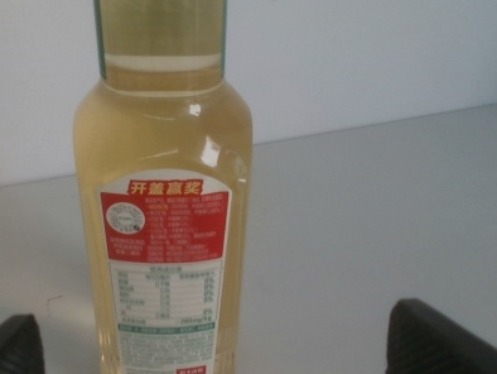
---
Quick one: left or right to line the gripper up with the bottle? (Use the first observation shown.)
left
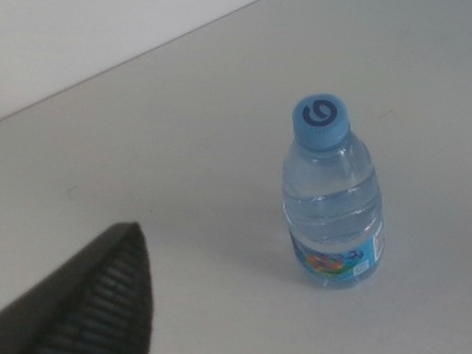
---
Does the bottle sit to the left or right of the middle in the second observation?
right
